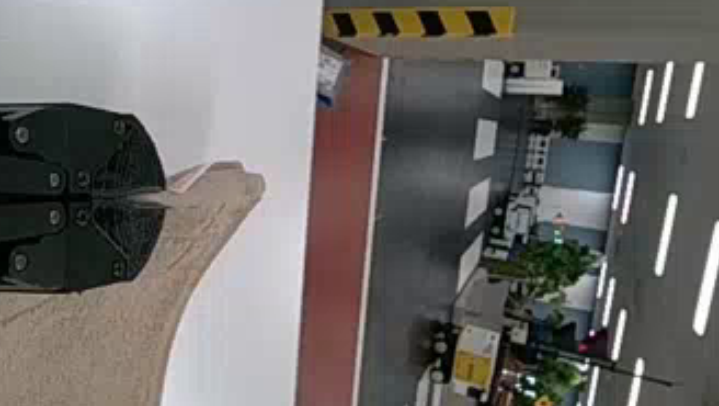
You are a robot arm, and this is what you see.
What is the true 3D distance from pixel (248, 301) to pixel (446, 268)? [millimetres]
~5493 millimetres.
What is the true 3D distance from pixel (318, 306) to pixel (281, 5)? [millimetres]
~2376 millimetres.
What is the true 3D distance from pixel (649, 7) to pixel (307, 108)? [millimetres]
~1611 millimetres.
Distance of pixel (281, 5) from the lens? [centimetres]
~36.5 centimetres.
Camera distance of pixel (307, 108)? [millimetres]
~429 millimetres.
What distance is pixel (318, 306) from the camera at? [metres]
~2.622 metres.
